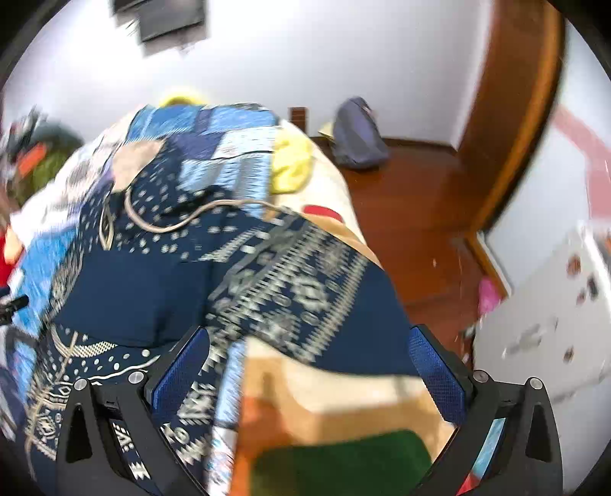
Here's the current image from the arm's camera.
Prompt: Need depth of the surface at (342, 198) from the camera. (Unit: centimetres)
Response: 46.6

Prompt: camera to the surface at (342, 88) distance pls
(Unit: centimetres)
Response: 121.9

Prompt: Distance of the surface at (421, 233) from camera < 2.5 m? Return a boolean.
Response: true

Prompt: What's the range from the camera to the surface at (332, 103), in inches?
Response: 51.2

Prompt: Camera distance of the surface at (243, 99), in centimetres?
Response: 117.1

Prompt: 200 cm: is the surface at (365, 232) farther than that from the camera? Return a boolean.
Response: false

